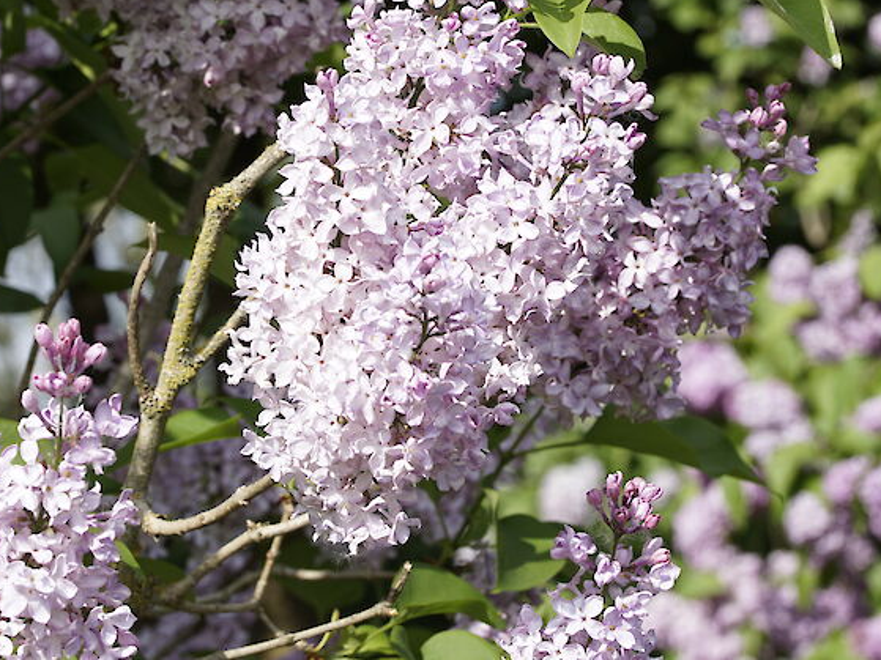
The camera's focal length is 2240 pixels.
The camera sees the bare branch fork at (185, 318) at a depth of 0.584m.
The z-distance from the camera to the flower bud cluster at (470, 241) is 0.533m.
Looking through the camera, the spot at pixel (642, 213) is about 0.575m away.
The estimated distance from the bare branch fork at (185, 318) to the spot at pixel (642, 213) is 0.122m.
The spot at pixel (588, 197) appears at a camera distance of 0.547m.
The actual distance between the spot at pixel (385, 196) and the flower bud cluster at (470, 241) is close to 0.024m.
